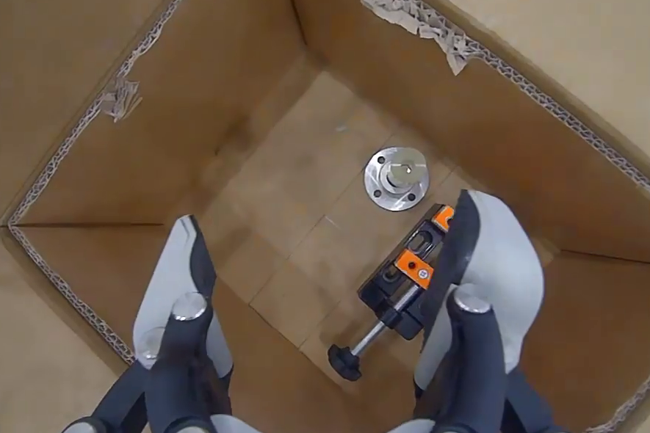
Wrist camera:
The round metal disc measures 0.057 m across.
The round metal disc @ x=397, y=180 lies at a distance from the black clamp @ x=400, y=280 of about 0.084 m.
